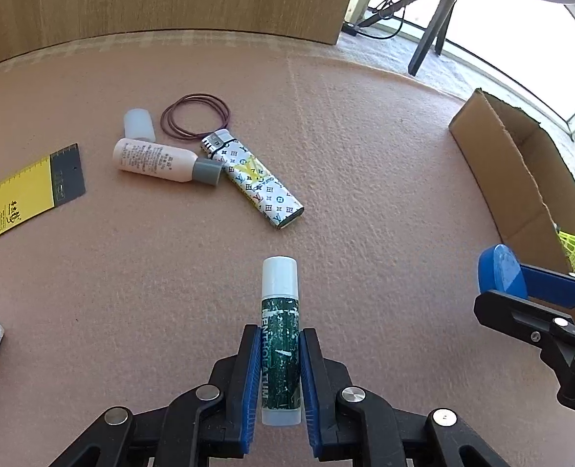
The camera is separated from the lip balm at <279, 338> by 0.110 meters.
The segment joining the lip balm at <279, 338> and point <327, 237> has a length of 0.091 meters.
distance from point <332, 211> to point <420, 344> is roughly 0.104 meters
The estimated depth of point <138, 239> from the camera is 0.157 meters.
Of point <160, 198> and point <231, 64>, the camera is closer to point <160, 198>.
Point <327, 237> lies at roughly 0.187 meters from the camera.
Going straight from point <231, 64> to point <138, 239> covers 0.198 meters.
